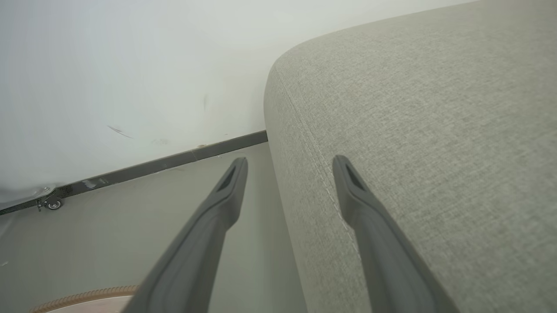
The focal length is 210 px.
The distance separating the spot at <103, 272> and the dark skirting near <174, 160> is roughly 34.6 cm.
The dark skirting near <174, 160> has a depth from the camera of 71.5 cm.
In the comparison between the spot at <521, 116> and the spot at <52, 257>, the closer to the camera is the spot at <521, 116>.
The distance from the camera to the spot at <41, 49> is 45.4 cm.
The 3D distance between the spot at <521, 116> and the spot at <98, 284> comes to 71.8 cm.
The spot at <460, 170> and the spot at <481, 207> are 2.1 cm apart.
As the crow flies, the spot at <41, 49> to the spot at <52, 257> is 52.0 cm.
